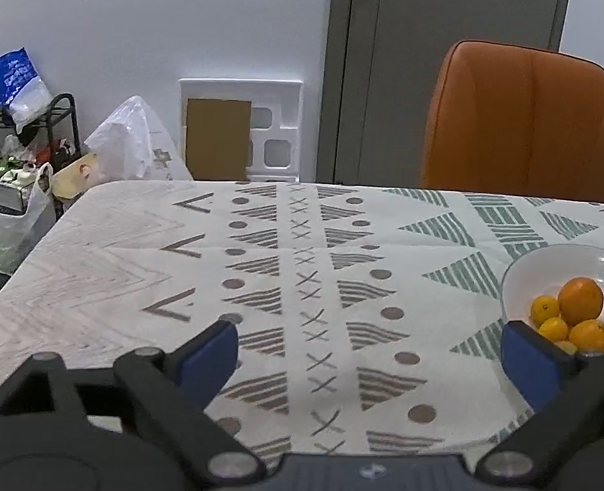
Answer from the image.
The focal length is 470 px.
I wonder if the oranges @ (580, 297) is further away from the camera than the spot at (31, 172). no
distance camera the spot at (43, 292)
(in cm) 36.4 centimeters
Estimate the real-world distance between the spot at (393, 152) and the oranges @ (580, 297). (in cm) 148.5 centimeters
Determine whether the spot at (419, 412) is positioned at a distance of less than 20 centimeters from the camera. no
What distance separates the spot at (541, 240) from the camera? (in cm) 45.4 centimeters
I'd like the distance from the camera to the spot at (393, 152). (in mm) 1751 millimeters
